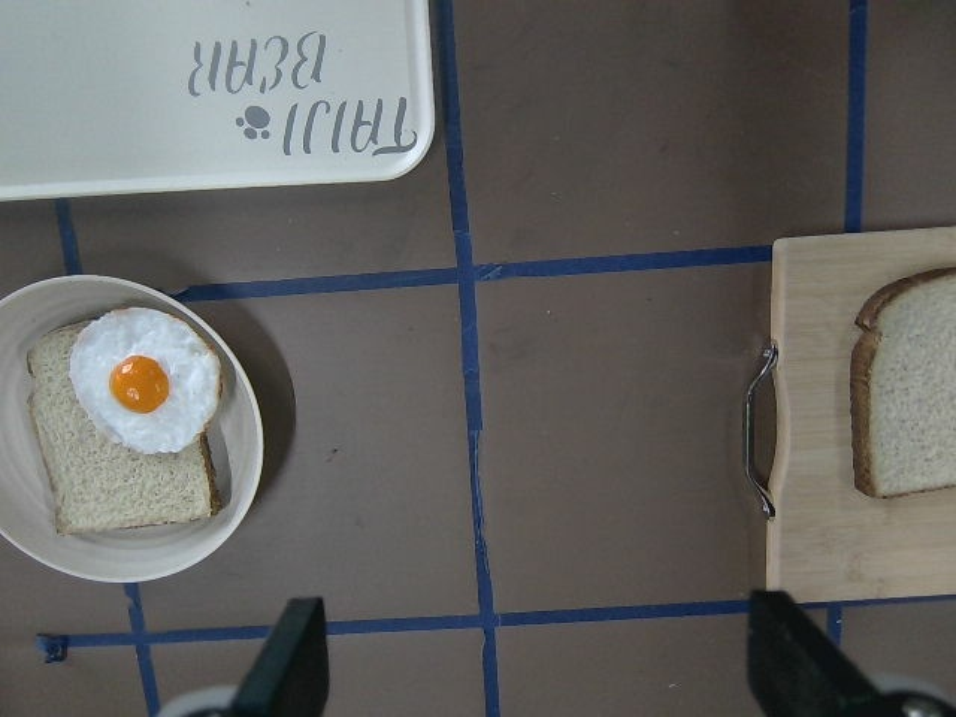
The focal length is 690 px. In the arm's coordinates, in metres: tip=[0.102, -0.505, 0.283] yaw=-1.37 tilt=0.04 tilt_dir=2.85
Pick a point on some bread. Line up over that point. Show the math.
Bread: at (904, 351)
Spot straight below the gripper: (508, 384)
Gap right in the picture ≈ 0.235 m
Gap up in the picture ≈ 0.020 m
Picture right, in the arm's axes = (cos(yaw), sin(yaw)) = (cos(-1.37), sin(-1.37)) = (0.199, -0.980)
Picture up, in the arm's axes = (-sin(yaw), cos(yaw)) = (0.980, 0.199)
Move = gap right × picture right + gap up × picture up = 0.235 × (0.199, -0.980) + 0.020 × (0.980, 0.199) = (0.066, -0.226) m
New position = tip + move = (0.102, -0.505) + (0.066, -0.226) = (0.168, -0.731) m
Distance to move = √(0.066² + (-0.226)²) = 0.235 m
Lined up already (within 0.02 m)? 0.235 ≥ 0.02, so no
